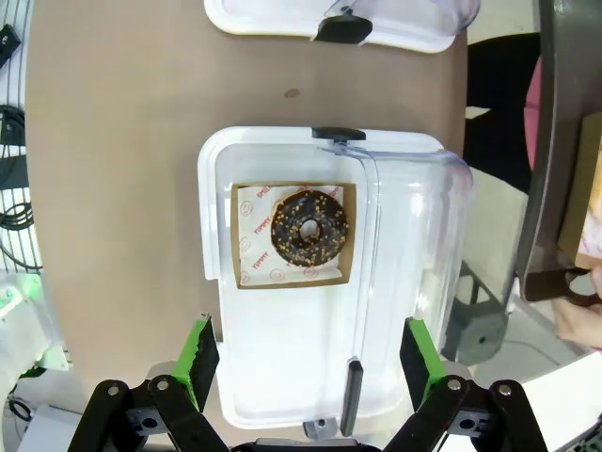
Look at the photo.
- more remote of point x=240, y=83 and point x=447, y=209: Point x=447, y=209.
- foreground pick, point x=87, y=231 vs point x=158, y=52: Point x=158, y=52.
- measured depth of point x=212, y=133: 37.5 centimetres.
